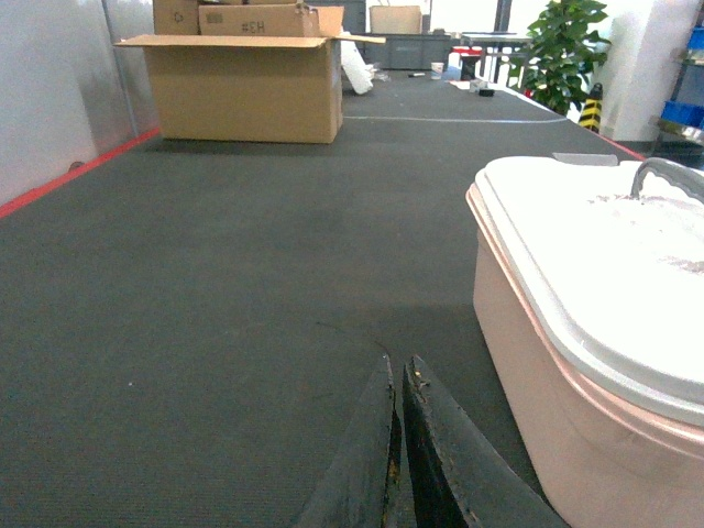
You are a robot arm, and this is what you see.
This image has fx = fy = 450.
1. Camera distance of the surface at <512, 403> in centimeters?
35.5 cm
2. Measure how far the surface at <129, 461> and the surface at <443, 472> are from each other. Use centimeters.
34.5 cm
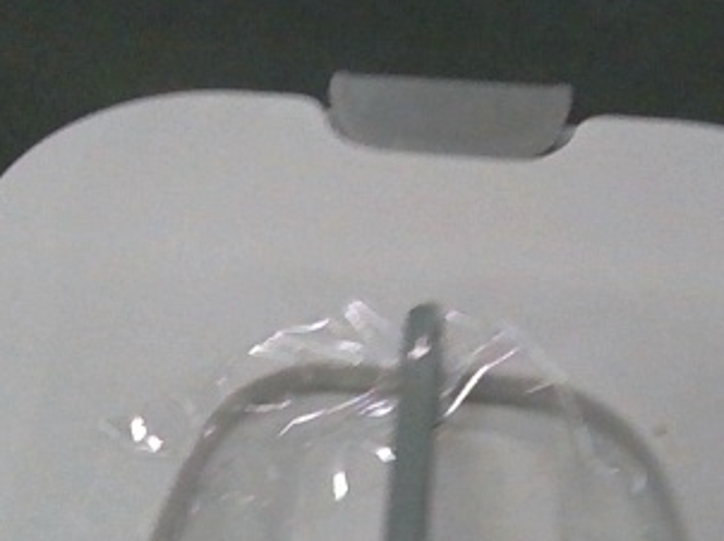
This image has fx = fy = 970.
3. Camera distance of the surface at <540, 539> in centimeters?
17.7 cm
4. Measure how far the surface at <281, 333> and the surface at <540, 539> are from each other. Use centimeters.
7.0 cm
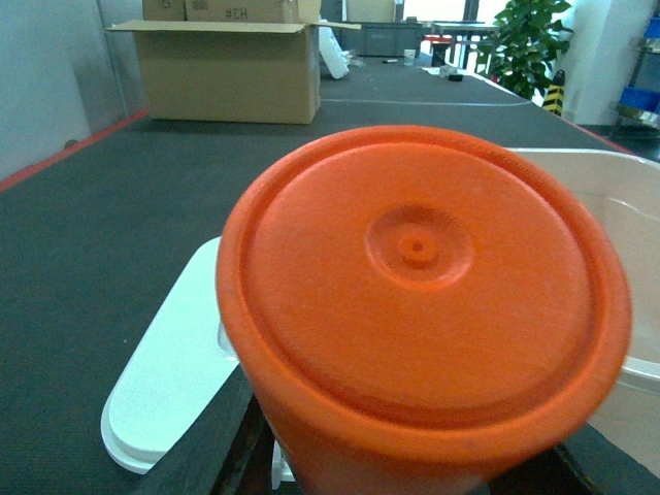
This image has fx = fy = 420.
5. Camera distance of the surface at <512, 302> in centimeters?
5.9 cm
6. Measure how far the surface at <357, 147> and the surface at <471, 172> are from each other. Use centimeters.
1.8 cm
